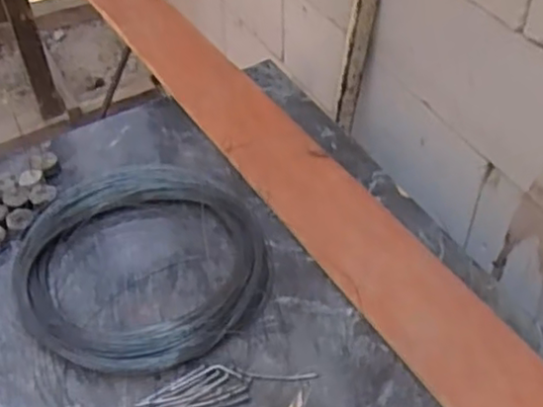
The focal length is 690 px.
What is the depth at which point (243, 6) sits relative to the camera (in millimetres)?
1526

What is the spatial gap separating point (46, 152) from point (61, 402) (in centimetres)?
38.1

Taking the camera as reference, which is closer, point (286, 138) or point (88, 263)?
point (88, 263)

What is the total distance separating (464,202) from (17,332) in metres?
0.65

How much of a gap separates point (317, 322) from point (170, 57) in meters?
0.56

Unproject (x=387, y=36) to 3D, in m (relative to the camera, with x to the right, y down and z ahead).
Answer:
(0.177, -0.257, 1.057)

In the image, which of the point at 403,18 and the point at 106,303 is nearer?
the point at 106,303

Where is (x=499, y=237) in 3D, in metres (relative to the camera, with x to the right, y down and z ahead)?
(0.328, 0.049, 0.990)

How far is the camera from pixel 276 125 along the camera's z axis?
1032 mm

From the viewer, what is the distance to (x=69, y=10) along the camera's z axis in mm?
2495

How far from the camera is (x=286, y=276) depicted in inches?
33.09

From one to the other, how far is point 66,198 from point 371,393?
0.46 meters

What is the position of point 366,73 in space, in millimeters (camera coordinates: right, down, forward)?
(153, -210, 1115)

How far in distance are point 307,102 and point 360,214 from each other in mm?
253

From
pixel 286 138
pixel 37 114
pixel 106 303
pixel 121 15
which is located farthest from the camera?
pixel 37 114

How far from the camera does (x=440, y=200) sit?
3.544 ft

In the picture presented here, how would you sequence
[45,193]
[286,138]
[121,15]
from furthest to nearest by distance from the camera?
[121,15] → [286,138] → [45,193]

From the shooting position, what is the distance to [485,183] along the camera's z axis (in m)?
0.99

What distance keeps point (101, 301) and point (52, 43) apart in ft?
6.14

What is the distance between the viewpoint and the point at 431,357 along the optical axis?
0.75 m

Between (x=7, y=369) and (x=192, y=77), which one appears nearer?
(x=7, y=369)

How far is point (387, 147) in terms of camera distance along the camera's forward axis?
1.14 meters

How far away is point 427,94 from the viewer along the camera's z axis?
1030 mm
